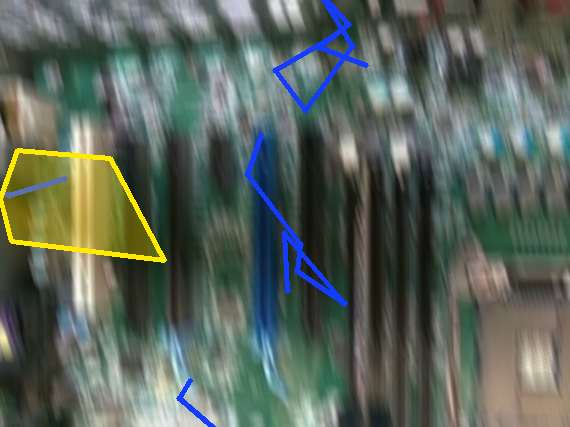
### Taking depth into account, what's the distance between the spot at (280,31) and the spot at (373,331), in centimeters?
13.8

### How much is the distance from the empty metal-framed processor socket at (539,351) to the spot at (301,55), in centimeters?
16.5

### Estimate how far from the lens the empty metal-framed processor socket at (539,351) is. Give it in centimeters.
19.6

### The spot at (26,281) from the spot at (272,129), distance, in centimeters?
14.1

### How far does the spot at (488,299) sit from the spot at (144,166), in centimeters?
16.4

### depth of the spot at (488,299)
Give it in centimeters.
20.0

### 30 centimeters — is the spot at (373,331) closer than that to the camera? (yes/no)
Yes.

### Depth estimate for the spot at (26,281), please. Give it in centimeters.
24.5

